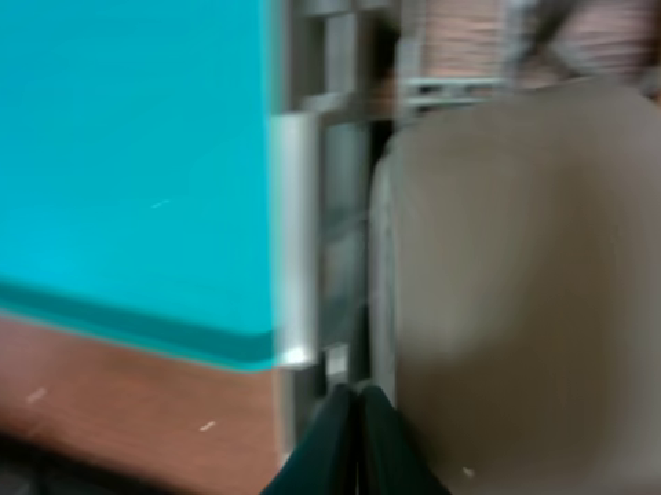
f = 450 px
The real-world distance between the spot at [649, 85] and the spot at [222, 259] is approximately 0.21 m.
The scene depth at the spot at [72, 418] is 0.33 m.
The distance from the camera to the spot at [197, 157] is 0.24 m.
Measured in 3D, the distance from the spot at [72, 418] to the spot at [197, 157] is 0.23 m.
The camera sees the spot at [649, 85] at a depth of 0.15 m.
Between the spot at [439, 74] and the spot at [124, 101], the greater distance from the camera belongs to the spot at [124, 101].
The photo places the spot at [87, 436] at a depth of 0.33 m.
